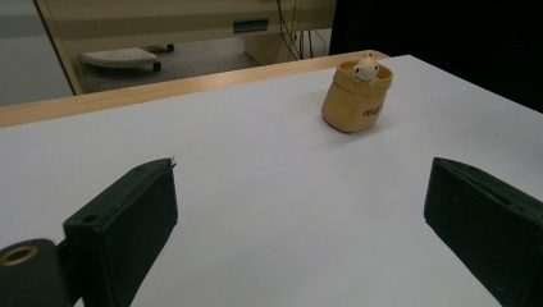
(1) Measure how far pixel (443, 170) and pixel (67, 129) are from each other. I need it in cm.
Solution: roughly 39.1cm
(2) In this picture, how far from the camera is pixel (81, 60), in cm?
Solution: roughly 181.2cm
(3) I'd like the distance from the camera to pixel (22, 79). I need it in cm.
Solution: roughly 110.0cm
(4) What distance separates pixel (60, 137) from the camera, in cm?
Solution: roughly 32.2cm
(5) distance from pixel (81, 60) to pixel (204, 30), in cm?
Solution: roughly 96.6cm
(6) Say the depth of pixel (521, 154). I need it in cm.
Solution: roughly 37.8cm
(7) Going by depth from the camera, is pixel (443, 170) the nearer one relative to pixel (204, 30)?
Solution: yes
